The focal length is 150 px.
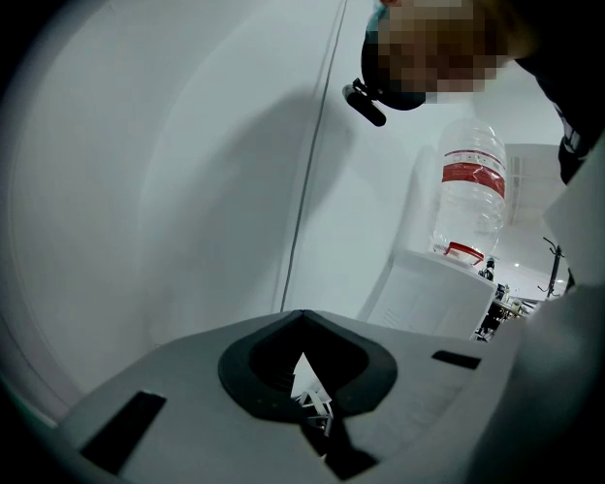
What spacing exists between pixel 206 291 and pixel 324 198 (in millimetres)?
306

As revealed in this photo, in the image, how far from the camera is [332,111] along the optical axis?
0.821ft

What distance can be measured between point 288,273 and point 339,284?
14.5cm

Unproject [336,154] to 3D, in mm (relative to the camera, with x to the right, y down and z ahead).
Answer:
(73, -186, 279)

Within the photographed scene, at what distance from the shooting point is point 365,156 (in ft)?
0.992

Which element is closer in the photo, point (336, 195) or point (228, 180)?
point (228, 180)

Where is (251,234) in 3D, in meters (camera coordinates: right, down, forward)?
(-0.094, -0.014, 0.263)

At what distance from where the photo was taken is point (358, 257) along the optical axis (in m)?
0.363

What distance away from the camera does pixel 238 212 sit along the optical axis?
9.68 inches

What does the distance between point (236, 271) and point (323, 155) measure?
0.948 feet

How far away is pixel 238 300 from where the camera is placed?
282mm

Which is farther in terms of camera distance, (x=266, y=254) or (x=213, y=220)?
(x=266, y=254)

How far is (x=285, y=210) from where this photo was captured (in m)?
0.274

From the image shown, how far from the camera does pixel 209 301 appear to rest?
0.863 ft

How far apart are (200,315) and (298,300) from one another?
0.733 feet

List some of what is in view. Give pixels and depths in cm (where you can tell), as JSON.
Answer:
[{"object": "white dispenser", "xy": [433, 299], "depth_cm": 27.8}, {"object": "clear bottle", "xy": [466, 198]}]

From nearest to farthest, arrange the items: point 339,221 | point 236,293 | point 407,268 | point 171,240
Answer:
point 171,240, point 236,293, point 339,221, point 407,268

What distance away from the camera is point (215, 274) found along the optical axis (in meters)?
0.256
